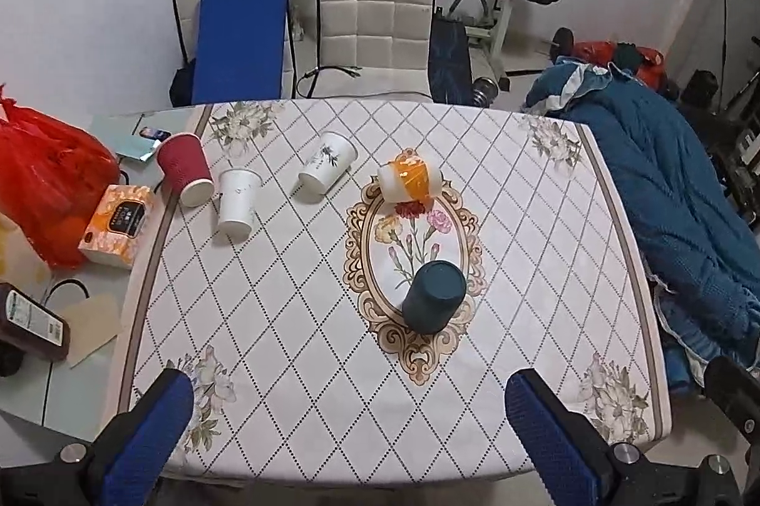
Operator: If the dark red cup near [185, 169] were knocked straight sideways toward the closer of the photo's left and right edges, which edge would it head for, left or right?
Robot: Left
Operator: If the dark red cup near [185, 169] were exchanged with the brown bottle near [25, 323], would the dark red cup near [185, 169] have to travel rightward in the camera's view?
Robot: No
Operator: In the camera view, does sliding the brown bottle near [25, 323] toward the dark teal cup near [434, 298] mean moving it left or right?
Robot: Right
